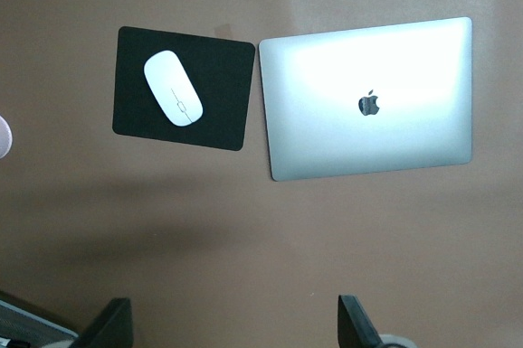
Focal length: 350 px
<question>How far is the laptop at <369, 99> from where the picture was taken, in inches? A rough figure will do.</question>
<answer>Around 20 in</answer>
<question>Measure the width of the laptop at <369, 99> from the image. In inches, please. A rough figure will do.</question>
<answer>Around 8 in</answer>
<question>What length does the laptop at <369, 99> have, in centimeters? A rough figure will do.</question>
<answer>Around 30 cm</answer>
